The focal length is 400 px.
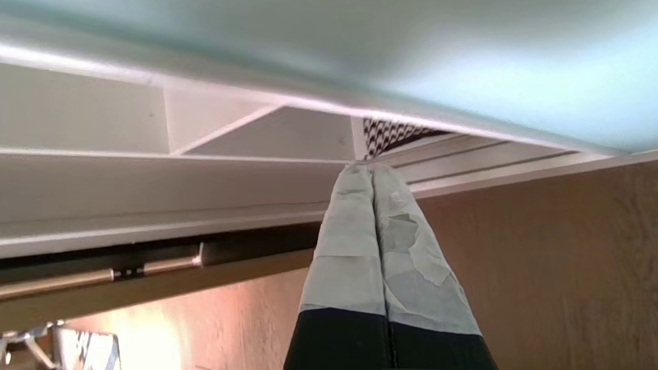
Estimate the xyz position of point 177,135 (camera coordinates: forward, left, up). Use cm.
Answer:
(61.5, 22.9, 7.6)

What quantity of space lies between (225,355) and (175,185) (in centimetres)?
112.0

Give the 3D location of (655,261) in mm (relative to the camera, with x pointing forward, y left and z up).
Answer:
(651, -540, -127)

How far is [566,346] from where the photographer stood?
2.429 ft

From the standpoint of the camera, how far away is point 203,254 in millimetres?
903

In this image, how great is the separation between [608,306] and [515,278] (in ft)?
0.532

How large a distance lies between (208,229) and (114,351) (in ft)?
7.252

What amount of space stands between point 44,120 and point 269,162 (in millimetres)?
391

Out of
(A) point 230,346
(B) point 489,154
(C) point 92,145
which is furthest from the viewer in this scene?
(A) point 230,346

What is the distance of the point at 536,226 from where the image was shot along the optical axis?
2.558 ft

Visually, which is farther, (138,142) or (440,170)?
(440,170)

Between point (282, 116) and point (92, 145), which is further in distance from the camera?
point (282, 116)

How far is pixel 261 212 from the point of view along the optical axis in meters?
0.795

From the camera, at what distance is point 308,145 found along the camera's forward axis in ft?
2.919

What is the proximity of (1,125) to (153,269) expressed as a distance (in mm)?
381

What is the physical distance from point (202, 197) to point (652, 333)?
0.798 metres

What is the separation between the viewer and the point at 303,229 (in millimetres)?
1099

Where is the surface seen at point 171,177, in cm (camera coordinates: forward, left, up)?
(68.4, 26.6, 1.2)

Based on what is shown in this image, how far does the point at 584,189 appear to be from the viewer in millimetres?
723

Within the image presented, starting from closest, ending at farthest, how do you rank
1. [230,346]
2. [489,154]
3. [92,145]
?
[92,145], [489,154], [230,346]

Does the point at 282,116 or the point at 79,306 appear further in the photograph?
the point at 282,116

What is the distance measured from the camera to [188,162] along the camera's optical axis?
71.1 cm

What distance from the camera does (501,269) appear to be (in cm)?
82.6
